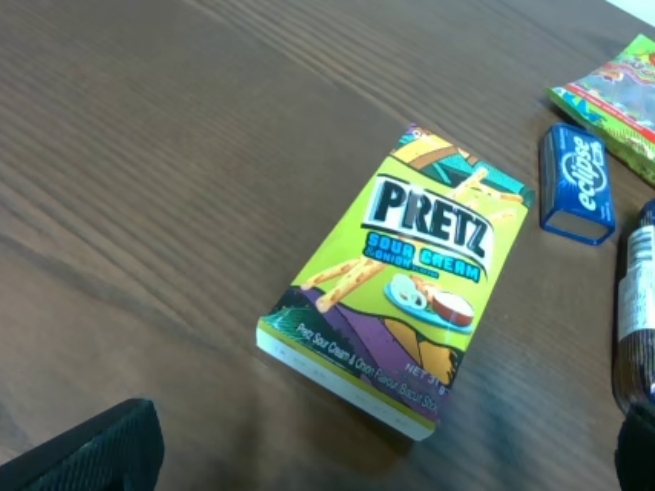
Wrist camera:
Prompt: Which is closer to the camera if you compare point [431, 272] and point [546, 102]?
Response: point [431, 272]

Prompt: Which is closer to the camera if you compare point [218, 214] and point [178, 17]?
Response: point [218, 214]

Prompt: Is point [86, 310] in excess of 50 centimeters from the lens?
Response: Nope

